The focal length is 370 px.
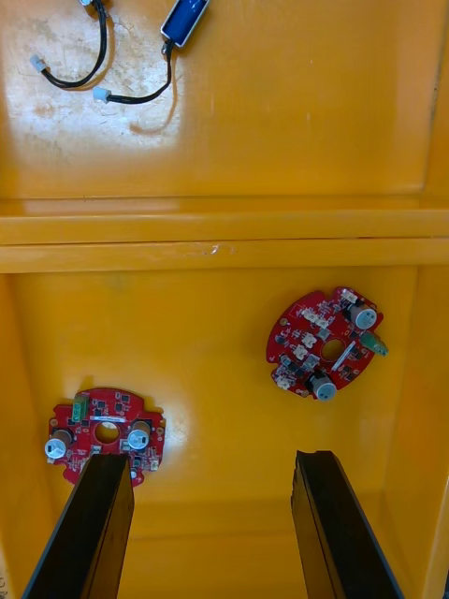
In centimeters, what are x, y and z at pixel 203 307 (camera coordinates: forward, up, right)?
(27.1, -1.3, -0.9)

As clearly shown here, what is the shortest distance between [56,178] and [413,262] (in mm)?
228

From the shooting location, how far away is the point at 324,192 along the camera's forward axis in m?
0.253

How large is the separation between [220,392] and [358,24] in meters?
0.269

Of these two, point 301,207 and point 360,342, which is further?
point 360,342

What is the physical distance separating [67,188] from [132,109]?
6.7cm

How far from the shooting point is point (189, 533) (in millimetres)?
339

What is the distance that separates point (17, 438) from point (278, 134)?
28.6cm

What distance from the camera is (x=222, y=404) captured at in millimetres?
297

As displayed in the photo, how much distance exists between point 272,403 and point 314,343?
65 millimetres

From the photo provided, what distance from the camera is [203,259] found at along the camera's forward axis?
19.8 centimetres

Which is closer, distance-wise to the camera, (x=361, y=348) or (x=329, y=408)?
(x=361, y=348)

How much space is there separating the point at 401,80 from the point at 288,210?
12.5cm

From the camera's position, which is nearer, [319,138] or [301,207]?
[301,207]

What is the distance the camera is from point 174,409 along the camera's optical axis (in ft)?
0.974

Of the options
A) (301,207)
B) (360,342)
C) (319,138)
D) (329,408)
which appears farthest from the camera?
(329,408)

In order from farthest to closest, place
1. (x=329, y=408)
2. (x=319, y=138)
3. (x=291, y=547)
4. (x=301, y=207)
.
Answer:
(x=291, y=547)
(x=329, y=408)
(x=319, y=138)
(x=301, y=207)

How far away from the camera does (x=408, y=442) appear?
0.970 ft

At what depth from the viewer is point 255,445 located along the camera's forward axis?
311mm

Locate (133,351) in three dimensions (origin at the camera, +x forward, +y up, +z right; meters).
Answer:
(0.280, -0.046, -0.063)

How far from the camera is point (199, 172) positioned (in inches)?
9.71

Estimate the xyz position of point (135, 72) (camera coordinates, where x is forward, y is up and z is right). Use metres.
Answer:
(0.227, 0.136, -0.050)

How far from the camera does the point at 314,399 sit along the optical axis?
27.9cm
